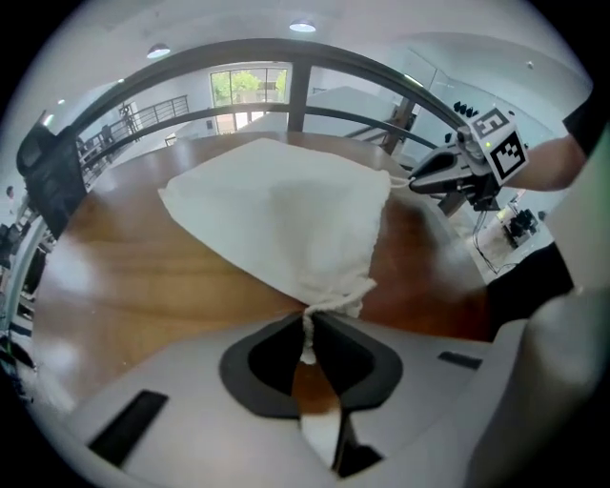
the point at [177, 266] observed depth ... 11.6 cm
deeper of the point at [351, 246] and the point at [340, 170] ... The point at [340, 170]
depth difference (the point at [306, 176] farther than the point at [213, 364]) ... 17.2 cm
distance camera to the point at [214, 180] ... 19.1 cm
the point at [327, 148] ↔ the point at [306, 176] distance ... 17.5 cm
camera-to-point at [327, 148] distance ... 31.8 cm
